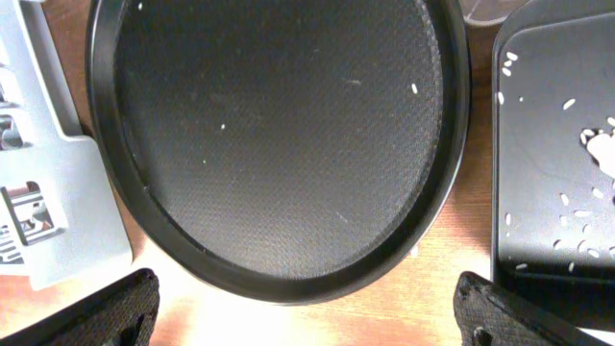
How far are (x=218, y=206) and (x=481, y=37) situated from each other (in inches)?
10.56

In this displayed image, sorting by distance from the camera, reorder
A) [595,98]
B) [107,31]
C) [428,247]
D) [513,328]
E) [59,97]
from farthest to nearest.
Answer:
[59,97], [107,31], [428,247], [595,98], [513,328]

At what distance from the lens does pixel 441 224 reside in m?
0.24

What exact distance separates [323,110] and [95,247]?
0.31 meters

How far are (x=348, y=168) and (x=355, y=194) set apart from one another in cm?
2.3

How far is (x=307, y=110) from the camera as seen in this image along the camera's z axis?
0.853 feet

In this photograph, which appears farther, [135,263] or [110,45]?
[135,263]

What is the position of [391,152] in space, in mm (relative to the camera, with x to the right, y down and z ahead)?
(67, -15, 242)

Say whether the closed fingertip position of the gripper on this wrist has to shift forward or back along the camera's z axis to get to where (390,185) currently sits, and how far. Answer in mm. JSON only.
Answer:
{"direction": "forward", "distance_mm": 153}

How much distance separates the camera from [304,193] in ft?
0.92

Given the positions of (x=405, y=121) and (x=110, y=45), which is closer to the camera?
(x=405, y=121)

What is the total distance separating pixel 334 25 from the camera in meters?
0.23

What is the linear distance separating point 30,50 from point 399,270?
43.1cm

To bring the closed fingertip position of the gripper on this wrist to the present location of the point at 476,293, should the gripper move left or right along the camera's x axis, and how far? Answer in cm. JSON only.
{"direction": "right", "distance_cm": 4.6}

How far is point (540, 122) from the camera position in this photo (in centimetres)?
20.1

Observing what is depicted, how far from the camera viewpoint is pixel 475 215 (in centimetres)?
23.1

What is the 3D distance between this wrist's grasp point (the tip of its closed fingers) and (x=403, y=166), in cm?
16.9

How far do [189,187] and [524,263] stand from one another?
1.004ft

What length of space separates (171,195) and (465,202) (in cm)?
29.1

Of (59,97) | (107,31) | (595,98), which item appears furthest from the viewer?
(59,97)

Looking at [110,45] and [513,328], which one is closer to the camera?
[513,328]

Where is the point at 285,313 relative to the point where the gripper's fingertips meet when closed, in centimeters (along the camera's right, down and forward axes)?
(-1.9, 11.3, 22.8)

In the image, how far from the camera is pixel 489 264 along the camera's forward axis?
235 mm

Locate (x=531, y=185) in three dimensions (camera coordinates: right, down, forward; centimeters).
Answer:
(15.5, 1.0, 21.1)

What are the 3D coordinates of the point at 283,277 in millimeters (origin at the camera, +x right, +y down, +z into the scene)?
(-21, 104, 309)

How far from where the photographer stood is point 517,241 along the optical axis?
22.2 cm

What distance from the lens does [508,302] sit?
72 millimetres
